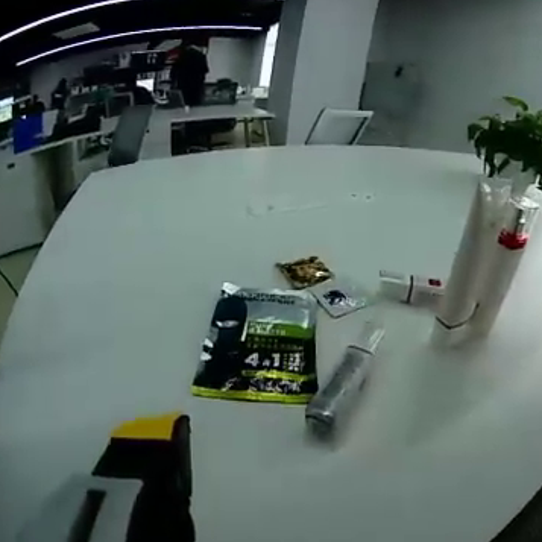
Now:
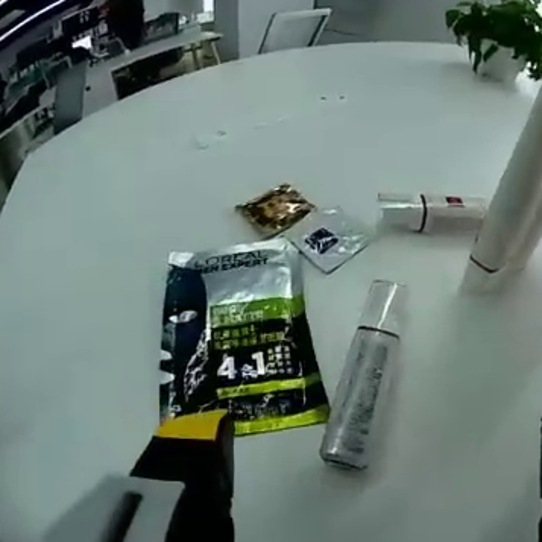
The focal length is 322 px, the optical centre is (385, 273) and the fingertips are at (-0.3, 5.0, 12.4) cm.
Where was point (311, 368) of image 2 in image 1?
[311, 370]
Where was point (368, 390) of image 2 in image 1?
[346, 380]
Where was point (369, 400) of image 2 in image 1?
[346, 385]
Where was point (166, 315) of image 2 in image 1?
[214, 319]
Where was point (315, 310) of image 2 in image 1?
[321, 337]
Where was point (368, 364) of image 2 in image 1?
[350, 366]
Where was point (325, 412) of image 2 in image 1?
[315, 397]
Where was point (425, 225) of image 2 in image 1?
[411, 297]
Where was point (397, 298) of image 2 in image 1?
[381, 339]
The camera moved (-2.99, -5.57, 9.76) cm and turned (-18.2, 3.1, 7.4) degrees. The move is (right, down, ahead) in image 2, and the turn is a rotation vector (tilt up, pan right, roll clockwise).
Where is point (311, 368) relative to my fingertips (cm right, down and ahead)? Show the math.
Match in image 1: (311, 370)
Lens distortion: small
With the camera's turn undone = (311, 370) rotated by (18.2, -3.1, -7.4) degrees = (303, 275)
Shift in y = 275 - 368 = -93 px
Pixels from centre = 275 - 273 = 2 px
Depth = (focal length · move down - pixels from centre · move ahead) / shift = (322 · (-5.57) - 2 · 9.76) / (-93) = (-1793.54 - 19.52) / (-93) = -1813.06 / (-93) = 19.5 cm
Right of the camera ≈ -4.7 cm
Down from the camera ≈ 6.0 cm
Offset = (right, down, depth) - fingertips = (-4.7, 6.0, 19.5) - (-0.3, 5.0, 12.4) = (-4.4, 1.0, 7.1) cm
Would closing now pinch that exact spot? no
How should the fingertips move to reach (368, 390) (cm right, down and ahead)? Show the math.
Match in image 1: (346, 380)
Lens distortion: small
With the camera's turn undone = (346, 380) rotated by (18.2, -3.1, -7.4) degrees = (338, 280)
Shift in y = 280 - 390 = -110 px
Pixels from centre = 280 - 273 = 7 px
Depth = (focal length · move down - pixels from centre · move ahead) / shift = (322 · (-5.57) - 7 · 9.76) / (-110) = (-1793.54 - 68.32) / (-110) = -1861.86 / (-110) = 16.9 cm
Right of the camera ≈ -1.0 cm
Down from the camera ≈ 6.5 cm
Offset = (right, down, depth) - fingertips = (-1.0, 6.5, 16.9) - (-0.3, 5.0, 12.4) = (-0.7, 1.5, 4.5) cm
Would closing now pinch that exact spot? no
